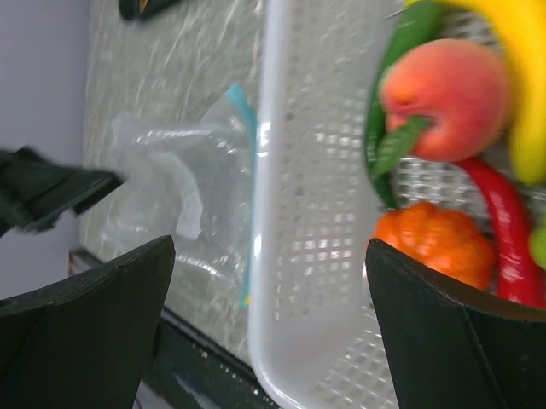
Check: the spot at (x=350, y=183) nearer than 15 centimetres to camera?
A. Yes
B. No
B.

Estimate the true distance between the spot at (x=203, y=354) and the spot at (x=350, y=183).
A. 32.8 centimetres
B. 275.2 centimetres
C. 66.6 centimetres
D. 135.4 centimetres
A.

nearer the camera? the spot at (x=119, y=302) or the spot at (x=203, y=354)
A. the spot at (x=203, y=354)
B. the spot at (x=119, y=302)
B.

Say how far the spot at (x=158, y=28) is from the spot at (x=119, y=302).
A. 12.4 centimetres
B. 6.0 centimetres
C. 53.1 centimetres
D. 25.6 centimetres
C.

closer one? the spot at (x=277, y=141) / the spot at (x=461, y=285)
A. the spot at (x=277, y=141)
B. the spot at (x=461, y=285)
B.

depth of the spot at (x=447, y=92)
A. 18.0 centimetres
B. 36.2 centimetres
A.

How far is the spot at (x=158, y=28) from where the picture was taken?
A. 25.3 centimetres
B. 51.5 centimetres
C. 12.4 centimetres
D. 104.9 centimetres
B.

